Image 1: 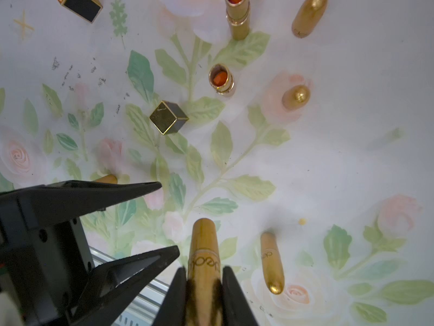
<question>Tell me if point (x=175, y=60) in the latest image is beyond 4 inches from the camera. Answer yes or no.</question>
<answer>yes</answer>
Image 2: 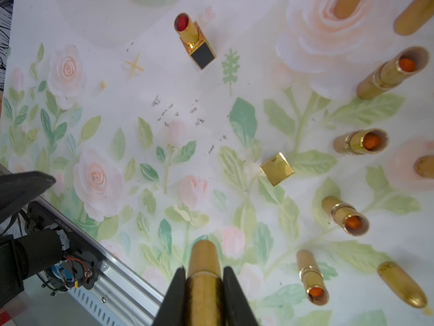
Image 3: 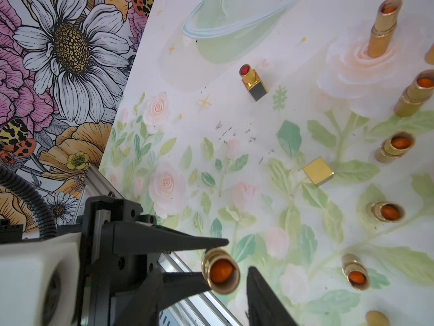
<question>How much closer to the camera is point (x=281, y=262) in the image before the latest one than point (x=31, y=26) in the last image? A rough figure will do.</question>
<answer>7 inches</answer>
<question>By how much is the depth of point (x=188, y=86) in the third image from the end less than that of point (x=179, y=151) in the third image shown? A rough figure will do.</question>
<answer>7 inches</answer>
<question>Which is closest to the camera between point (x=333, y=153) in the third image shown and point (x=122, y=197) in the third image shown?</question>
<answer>point (x=333, y=153) in the third image shown</answer>
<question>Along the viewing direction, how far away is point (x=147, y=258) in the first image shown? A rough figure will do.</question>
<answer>6 inches</answer>
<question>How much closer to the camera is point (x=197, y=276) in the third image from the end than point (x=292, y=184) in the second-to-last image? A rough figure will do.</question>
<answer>5 inches</answer>
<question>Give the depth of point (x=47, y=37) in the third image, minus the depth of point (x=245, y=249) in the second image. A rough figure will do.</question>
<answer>7 inches</answer>
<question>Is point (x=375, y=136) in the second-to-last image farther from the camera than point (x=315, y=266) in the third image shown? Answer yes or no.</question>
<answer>no</answer>
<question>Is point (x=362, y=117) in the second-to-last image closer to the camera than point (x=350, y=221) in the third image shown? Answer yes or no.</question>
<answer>yes</answer>
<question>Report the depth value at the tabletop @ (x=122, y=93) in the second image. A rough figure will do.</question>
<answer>10 inches</answer>
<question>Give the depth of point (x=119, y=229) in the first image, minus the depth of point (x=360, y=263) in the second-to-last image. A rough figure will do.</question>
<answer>3 inches</answer>
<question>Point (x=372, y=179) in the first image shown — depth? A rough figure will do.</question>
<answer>8 inches</answer>
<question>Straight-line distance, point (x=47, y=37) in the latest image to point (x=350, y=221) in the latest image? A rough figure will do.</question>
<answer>27 inches</answer>
